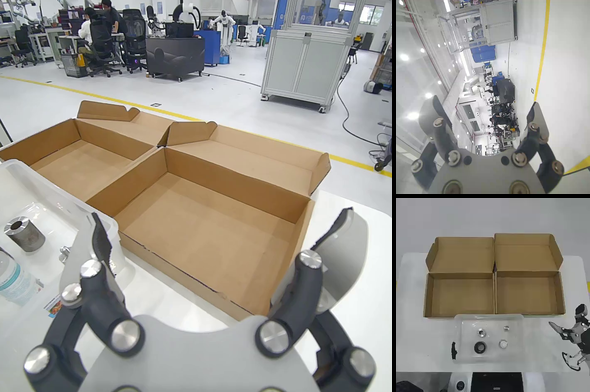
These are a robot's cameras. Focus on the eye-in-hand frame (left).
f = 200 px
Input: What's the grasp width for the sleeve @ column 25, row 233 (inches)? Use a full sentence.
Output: A gripper closing on the sleeve @ column 25, row 233 needs an opening of about 1.5in.
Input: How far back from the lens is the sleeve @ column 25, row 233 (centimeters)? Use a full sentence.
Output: In this image, the depth of the sleeve @ column 25, row 233 is roughly 31.0cm.
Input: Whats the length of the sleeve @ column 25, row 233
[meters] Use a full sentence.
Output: The real-world length of the sleeve @ column 25, row 233 comes to approximately 0.063m.
